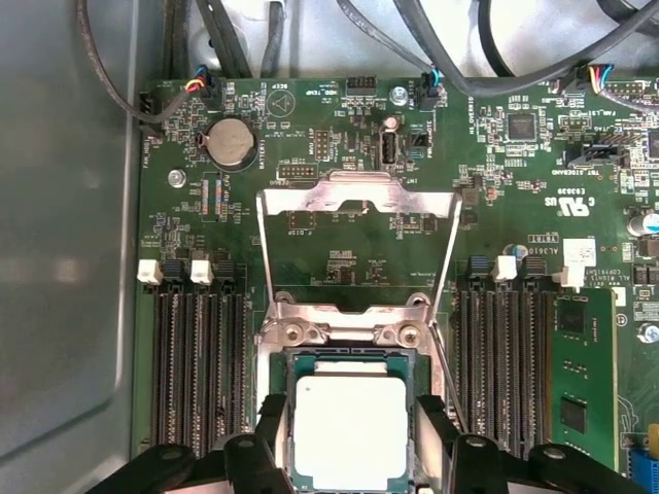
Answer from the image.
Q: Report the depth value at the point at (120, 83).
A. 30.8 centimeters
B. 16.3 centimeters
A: B. 16.3 centimeters
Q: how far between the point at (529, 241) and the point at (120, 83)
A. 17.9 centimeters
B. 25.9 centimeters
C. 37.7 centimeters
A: A. 17.9 centimeters
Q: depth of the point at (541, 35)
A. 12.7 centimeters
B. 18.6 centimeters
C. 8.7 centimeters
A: B. 18.6 centimeters
